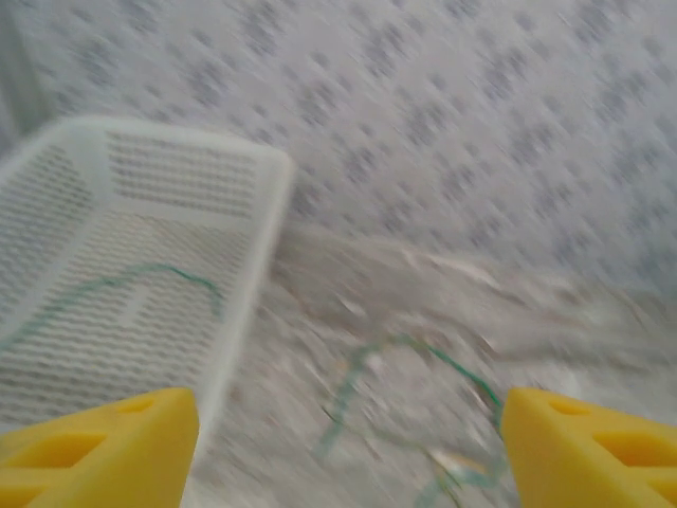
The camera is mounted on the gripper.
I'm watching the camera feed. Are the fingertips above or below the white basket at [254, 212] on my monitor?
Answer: below
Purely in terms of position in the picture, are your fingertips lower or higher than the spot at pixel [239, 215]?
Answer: lower
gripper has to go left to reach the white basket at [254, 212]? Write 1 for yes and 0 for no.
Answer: 1
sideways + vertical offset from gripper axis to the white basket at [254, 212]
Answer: left 11.3 cm and down 9.7 cm
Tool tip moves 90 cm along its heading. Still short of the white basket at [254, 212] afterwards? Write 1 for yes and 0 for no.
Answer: 0
